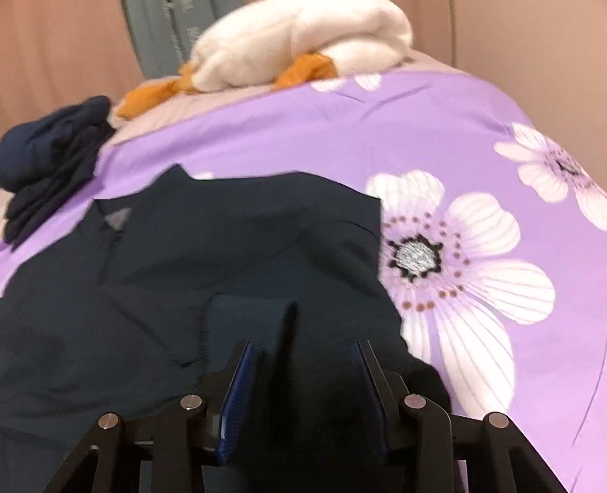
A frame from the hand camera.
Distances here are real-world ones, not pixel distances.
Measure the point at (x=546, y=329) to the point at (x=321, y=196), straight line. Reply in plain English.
The vector from the point at (x=546, y=329) to the point at (x=321, y=196) has a length of 200 mm.
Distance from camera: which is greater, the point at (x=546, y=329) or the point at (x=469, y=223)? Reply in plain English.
Of the point at (x=546, y=329) and the point at (x=469, y=223), the one farther from the camera is the point at (x=469, y=223).
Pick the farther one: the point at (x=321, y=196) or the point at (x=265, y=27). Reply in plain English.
In terms of distance to the camera, between the point at (x=321, y=196) and the point at (x=265, y=27) the larger belongs to the point at (x=265, y=27).
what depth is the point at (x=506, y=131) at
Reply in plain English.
The distance from the camera to the point at (x=506, y=131) is 350 mm.
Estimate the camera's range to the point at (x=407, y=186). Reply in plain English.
From the lens, the point at (x=407, y=186) is about 278 mm away.
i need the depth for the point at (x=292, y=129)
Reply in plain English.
The point at (x=292, y=129) lies at roughly 420 mm from the camera.
